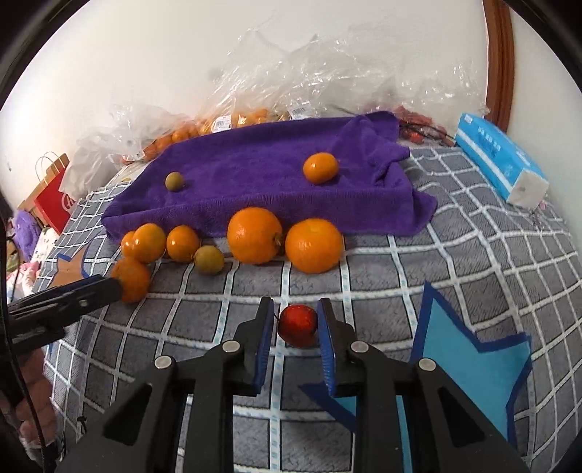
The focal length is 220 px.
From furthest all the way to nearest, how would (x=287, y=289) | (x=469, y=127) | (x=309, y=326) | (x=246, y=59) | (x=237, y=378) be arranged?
(x=246, y=59), (x=469, y=127), (x=287, y=289), (x=309, y=326), (x=237, y=378)

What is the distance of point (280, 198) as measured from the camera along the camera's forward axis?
16.9 cm

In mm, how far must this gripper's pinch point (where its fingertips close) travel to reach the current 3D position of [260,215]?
71

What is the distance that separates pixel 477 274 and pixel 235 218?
19.1 centimetres

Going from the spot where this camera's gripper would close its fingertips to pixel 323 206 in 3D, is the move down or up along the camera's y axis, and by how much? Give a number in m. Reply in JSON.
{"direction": "up", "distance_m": 0.068}

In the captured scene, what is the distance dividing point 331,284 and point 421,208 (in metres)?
0.12

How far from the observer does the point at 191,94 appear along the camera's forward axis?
0.41 meters

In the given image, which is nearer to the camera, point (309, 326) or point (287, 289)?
point (309, 326)

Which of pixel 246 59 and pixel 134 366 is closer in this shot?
pixel 134 366

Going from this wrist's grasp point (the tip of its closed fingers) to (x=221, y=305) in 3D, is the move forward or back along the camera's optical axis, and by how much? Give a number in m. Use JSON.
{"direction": "forward", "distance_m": 0.021}

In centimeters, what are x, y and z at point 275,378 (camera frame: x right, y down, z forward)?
(-1.1, 7.2, 10.9)

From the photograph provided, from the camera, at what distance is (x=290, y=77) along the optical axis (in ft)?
1.09

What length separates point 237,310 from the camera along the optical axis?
5.76 inches

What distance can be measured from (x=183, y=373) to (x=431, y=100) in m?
0.50

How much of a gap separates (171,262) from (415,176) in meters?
0.27

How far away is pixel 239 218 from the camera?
0.16 meters

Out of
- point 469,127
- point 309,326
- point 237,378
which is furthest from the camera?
point 469,127

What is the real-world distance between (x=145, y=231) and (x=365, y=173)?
226 millimetres

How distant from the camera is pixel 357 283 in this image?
15.0cm

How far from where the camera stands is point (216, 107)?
383mm

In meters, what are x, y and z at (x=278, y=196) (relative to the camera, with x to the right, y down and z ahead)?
(-0.013, -0.039, 0.168)

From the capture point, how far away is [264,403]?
3.91 inches

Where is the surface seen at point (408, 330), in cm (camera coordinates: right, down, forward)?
(7.1, 5.1, 12.0)

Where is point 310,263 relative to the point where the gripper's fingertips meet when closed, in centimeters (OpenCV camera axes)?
(0.9, -2.6, 2.1)

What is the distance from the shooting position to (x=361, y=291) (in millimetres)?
145

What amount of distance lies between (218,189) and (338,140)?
171 mm

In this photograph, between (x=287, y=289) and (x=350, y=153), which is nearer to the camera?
(x=287, y=289)
